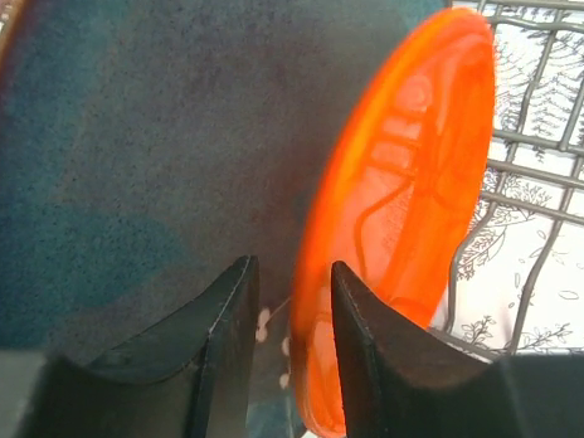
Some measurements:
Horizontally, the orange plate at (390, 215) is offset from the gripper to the right.
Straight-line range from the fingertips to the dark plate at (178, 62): 68 mm.
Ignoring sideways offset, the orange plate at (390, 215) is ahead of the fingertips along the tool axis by 32 mm.
